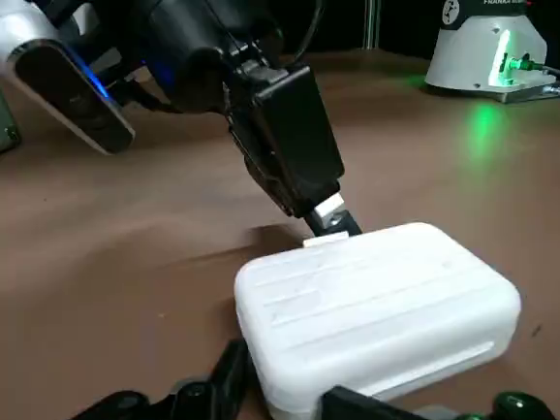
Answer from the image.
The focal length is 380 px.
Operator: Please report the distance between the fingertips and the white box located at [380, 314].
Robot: 1.8 inches
